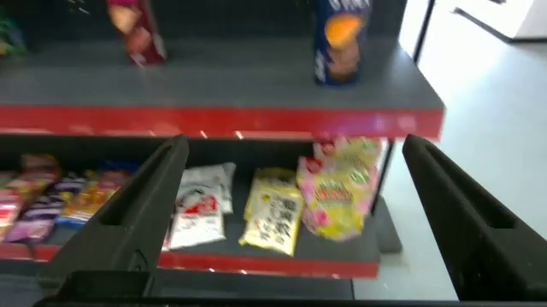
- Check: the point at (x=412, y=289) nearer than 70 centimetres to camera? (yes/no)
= no
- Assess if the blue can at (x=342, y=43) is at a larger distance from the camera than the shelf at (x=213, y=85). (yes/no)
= no
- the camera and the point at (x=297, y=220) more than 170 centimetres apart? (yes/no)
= no
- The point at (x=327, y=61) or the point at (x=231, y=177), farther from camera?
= point at (x=231, y=177)
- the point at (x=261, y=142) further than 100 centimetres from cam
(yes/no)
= no
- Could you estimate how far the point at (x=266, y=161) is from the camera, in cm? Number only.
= 85.2
